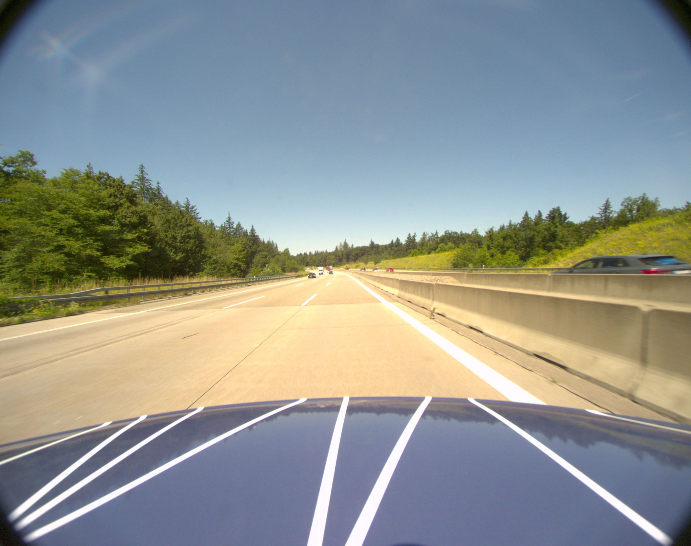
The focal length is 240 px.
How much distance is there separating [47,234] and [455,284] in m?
29.1

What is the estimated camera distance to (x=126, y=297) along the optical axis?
15.0 meters

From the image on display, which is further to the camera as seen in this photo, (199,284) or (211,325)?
(199,284)

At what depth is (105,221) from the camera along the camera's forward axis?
20671 mm

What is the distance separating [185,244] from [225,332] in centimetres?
3119

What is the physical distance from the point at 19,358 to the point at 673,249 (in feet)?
131

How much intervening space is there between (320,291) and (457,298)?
48.8ft

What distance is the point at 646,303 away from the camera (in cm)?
581

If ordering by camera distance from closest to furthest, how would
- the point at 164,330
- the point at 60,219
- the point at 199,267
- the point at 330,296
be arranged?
the point at 164,330 → the point at 330,296 → the point at 60,219 → the point at 199,267

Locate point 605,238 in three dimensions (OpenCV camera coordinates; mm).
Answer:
(32268, -4651, 30250)

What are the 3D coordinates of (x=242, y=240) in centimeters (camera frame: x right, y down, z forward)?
(-2690, -912, 6289)

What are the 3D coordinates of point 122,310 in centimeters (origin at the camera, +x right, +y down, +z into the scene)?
(-1255, 193, 1359)

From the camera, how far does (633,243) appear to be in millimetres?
25913

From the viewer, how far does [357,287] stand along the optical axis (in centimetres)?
2424

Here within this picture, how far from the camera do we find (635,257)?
2383cm

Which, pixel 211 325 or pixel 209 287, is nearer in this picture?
pixel 211 325

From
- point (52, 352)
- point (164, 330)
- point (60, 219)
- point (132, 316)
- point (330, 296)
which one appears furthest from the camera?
point (60, 219)

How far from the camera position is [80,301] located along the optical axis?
12.4 metres

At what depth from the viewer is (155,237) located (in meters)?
26.7

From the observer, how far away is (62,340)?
23.1 ft

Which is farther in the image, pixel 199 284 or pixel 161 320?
pixel 199 284

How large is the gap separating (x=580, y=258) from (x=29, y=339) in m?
44.0

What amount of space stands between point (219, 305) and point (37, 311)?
706 centimetres
